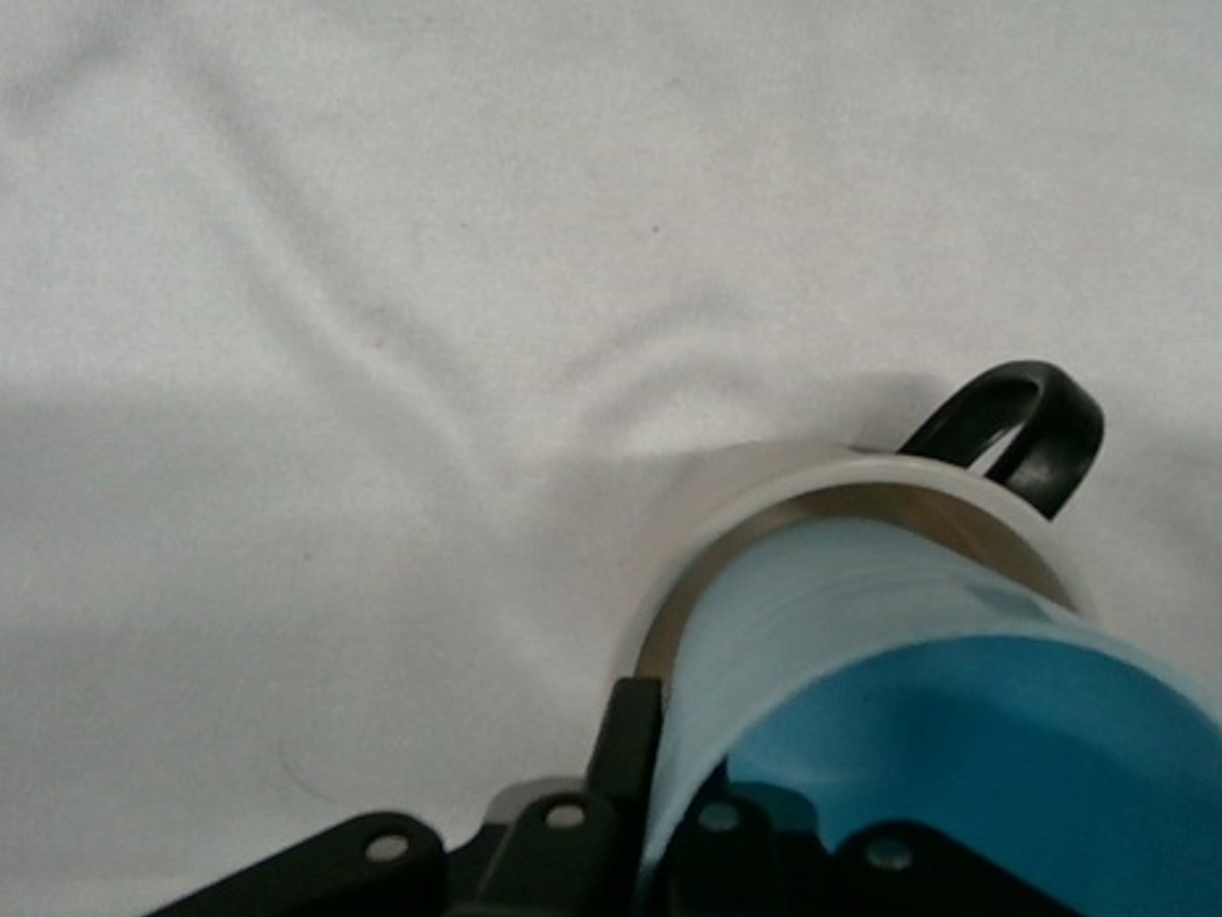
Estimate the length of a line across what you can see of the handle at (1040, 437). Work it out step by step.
Real size ≈ 3.2 cm
Endpoints: (951, 396), (1092, 461)
Size in pixels = √((1092 - 951)² + (461 - 396)²) = 155 px
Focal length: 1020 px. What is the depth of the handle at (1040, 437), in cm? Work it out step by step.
Distance = focal length × real size / size in pixels = 1020 × 3.2 / 155 = 21.1 cm
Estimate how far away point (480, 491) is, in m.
0.25
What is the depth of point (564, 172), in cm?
25.2
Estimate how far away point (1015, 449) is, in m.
0.20
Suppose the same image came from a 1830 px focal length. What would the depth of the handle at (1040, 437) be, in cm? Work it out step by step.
Distance = focal length × real size / size in pixels = 1830 × 3.2 / 155 = 37.8 cm
